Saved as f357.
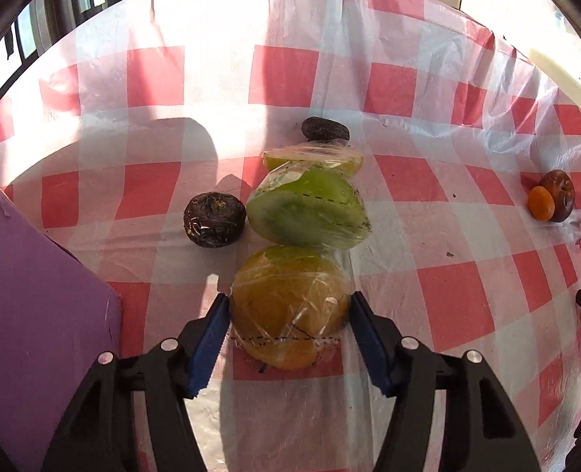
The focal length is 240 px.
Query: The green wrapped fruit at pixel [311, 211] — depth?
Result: 0.098 m
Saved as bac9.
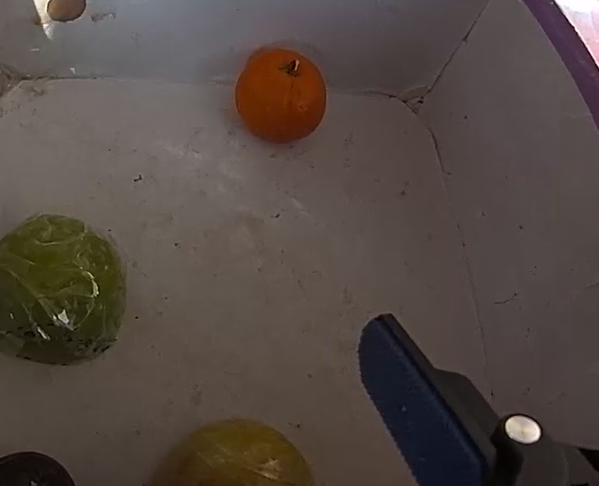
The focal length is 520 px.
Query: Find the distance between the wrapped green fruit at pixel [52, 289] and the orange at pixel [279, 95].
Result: 0.131 m
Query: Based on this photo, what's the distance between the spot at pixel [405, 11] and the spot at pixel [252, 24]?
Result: 0.077 m
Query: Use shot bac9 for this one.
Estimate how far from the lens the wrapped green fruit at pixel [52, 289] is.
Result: 0.163 m
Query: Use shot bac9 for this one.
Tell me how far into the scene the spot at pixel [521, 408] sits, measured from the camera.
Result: 0.224 m
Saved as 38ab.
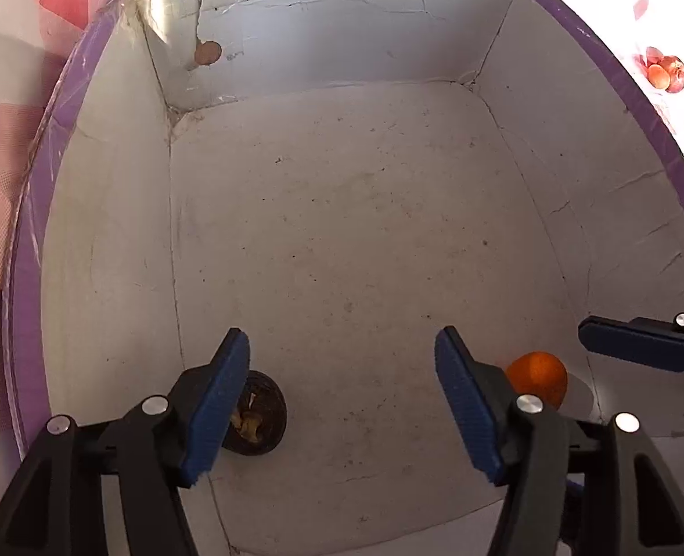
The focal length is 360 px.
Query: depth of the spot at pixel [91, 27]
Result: 0.091 m
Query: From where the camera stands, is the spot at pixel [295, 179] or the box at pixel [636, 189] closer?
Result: The box at pixel [636, 189]
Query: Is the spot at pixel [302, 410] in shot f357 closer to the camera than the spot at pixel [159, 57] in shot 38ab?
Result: Yes
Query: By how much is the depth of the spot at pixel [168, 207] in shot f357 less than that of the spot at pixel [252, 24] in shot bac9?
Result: 0.068 m
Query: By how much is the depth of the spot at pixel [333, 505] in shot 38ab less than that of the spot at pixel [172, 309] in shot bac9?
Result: 0.048 m
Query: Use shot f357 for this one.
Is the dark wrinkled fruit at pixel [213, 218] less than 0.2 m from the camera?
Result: Yes
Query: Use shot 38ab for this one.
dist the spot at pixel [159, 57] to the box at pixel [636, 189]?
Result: 0.280 m
